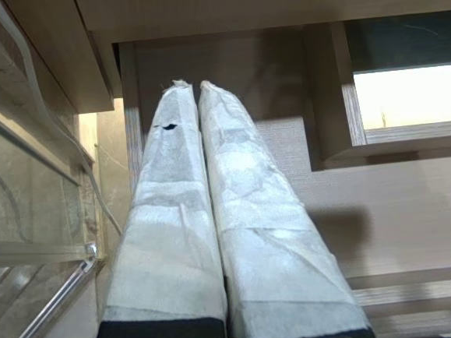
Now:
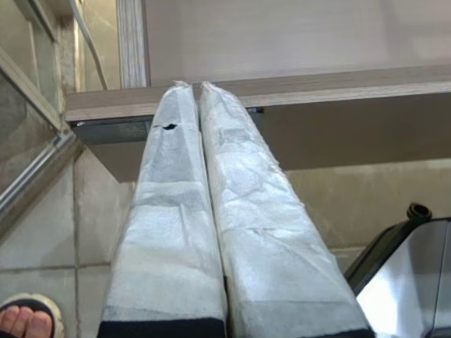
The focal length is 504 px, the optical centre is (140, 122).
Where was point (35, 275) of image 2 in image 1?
out of view
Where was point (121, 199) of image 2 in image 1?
hidden
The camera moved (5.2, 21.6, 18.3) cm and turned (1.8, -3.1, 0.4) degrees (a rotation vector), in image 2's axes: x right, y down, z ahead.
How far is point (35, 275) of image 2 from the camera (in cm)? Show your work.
Same point in image 1: out of view, so can't triangulate
Depth by eye ≈ 54.6 cm
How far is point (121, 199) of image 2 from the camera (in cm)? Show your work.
Same point in image 1: hidden, so can't triangulate
Depth by eye ≈ 57.7 cm
